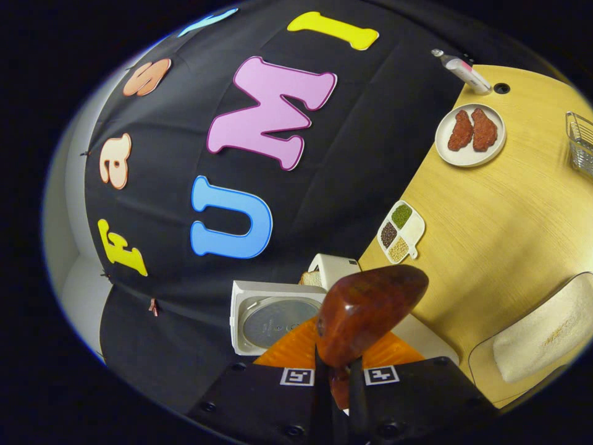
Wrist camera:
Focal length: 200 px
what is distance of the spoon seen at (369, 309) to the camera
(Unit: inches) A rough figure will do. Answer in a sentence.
Seen from the camera, the spoon seen at (369, 309) lies at a depth of 2 in.

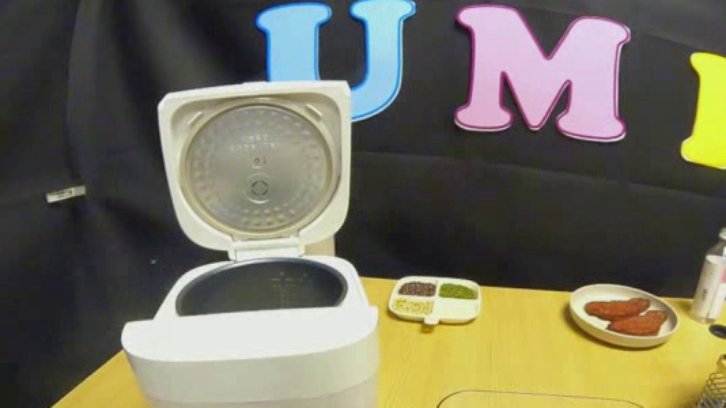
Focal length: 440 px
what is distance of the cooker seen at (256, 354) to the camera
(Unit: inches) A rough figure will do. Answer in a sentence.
Seen from the camera, the cooker seen at (256, 354) lies at a depth of 12 in.

